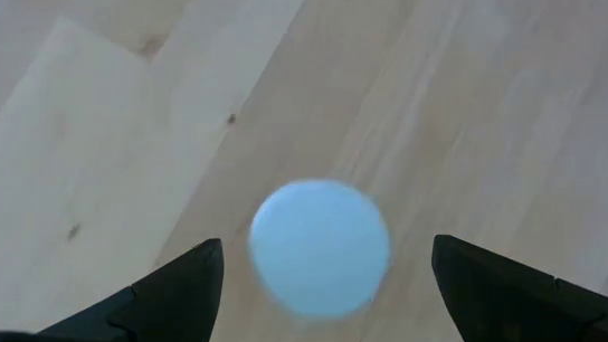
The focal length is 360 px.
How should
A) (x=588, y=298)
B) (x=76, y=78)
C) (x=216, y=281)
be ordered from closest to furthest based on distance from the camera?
(x=588, y=298) < (x=216, y=281) < (x=76, y=78)

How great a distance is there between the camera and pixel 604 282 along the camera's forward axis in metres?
0.17

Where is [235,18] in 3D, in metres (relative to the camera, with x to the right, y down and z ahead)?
(-0.032, -0.071, 0.170)

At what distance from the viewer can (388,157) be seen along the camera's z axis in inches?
6.61

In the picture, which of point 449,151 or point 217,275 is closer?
point 217,275

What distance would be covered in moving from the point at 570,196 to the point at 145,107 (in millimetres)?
202

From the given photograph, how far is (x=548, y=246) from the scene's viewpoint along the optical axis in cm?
16.9

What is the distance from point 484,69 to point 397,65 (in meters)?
0.04

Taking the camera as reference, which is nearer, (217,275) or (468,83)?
(217,275)

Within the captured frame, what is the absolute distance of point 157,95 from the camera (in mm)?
162

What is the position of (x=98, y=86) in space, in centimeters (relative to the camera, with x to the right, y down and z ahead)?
(-9.2, -3.8, 16.0)

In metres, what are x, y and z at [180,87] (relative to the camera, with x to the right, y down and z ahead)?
(-0.056, -0.038, 0.163)

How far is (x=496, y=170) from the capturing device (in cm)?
17.2

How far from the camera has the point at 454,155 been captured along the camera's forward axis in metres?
0.17

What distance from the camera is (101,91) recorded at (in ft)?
0.52

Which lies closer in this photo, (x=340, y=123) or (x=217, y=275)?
(x=217, y=275)

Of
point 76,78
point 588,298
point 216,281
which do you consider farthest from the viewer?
point 76,78

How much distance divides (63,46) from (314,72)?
114mm

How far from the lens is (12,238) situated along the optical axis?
0.15 meters

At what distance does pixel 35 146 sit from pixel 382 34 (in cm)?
16.6

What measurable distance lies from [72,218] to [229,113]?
82mm

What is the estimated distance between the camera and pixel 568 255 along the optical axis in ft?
0.56

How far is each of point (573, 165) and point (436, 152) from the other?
0.07 meters
